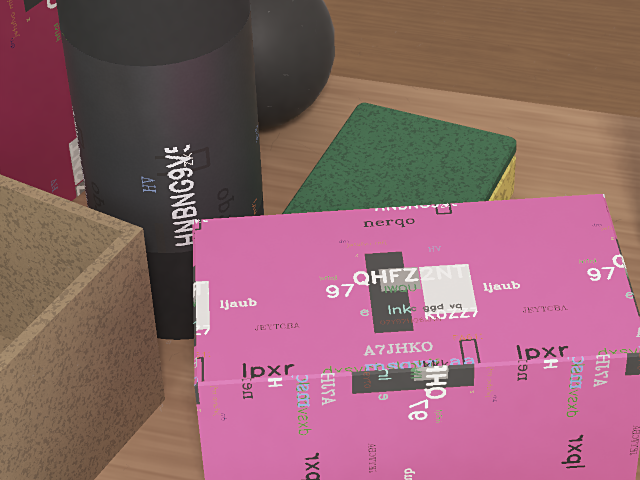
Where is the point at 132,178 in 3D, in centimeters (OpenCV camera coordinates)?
(-6.0, -2.0, 54.6)

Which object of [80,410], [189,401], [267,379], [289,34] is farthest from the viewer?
[289,34]

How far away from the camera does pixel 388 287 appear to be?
1.644ft

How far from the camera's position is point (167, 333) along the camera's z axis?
1.935 ft

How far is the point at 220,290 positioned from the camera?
1.648ft

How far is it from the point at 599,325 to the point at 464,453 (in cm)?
5.5

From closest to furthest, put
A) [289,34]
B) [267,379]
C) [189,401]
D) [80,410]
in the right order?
[267,379] < [80,410] < [189,401] < [289,34]

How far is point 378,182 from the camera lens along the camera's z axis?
0.612 meters

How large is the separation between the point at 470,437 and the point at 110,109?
0.150m

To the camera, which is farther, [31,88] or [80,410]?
[31,88]

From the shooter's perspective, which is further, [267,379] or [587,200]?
[587,200]

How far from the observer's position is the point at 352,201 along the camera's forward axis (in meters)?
0.604

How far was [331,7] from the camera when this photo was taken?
2.087 metres

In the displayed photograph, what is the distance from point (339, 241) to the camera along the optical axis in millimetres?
517

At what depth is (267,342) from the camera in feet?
1.592

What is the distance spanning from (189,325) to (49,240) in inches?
2.64

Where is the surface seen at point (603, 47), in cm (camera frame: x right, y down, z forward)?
(33.2, -22.5, 200.6)

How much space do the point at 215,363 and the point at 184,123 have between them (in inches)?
3.49

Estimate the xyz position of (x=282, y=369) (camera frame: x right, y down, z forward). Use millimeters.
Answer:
(-10, 36, 477)

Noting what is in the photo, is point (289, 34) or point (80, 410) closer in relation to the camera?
point (80, 410)

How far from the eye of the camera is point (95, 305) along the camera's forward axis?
0.511m

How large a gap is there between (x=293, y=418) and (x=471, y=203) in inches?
3.66
